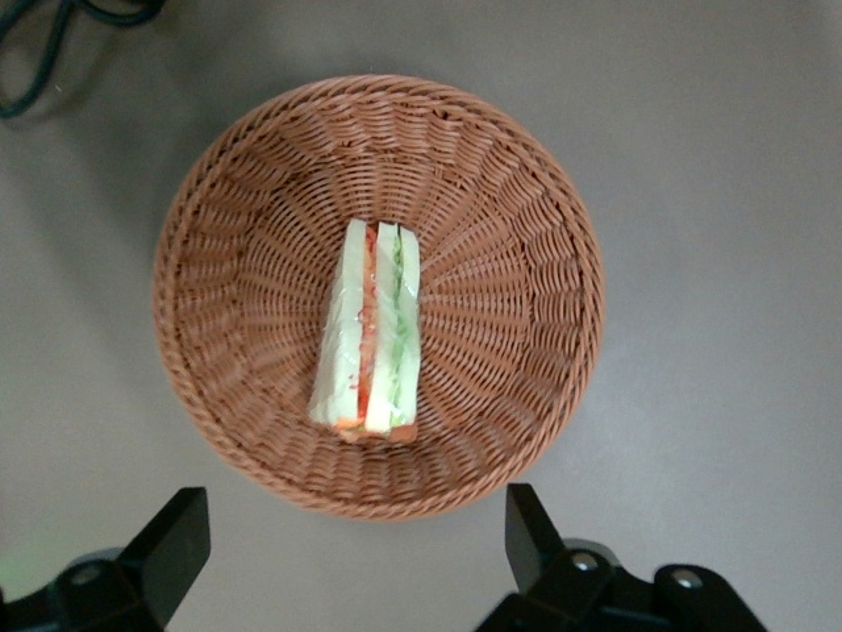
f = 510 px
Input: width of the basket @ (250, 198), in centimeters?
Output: 28.8cm
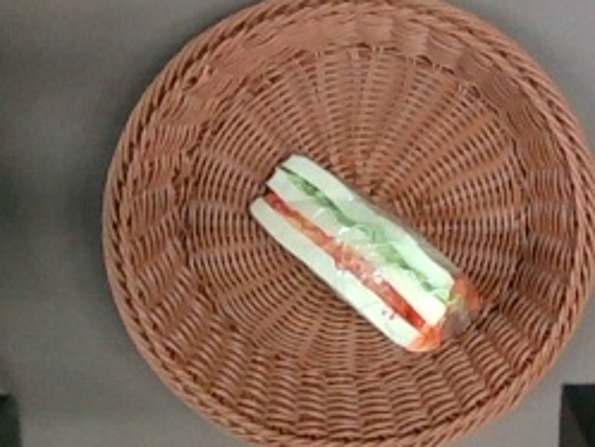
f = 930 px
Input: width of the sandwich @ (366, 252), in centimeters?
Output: 5.0cm
